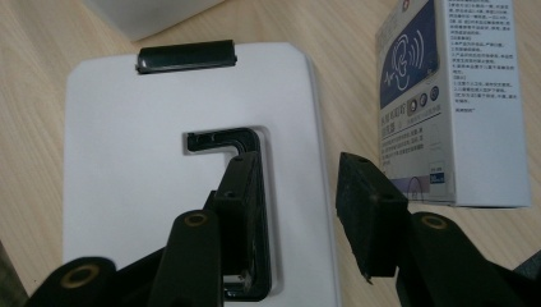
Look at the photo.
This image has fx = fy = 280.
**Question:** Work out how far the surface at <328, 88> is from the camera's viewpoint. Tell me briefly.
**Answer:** I'd estimate 8.7 in.

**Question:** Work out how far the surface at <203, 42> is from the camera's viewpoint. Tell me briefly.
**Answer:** I'd estimate 7.7 in.

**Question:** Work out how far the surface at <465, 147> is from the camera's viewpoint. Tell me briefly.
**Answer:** I'd estimate 5.0 in.

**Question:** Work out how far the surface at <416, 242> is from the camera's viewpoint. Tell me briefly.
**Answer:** I'd estimate 2.5 in.

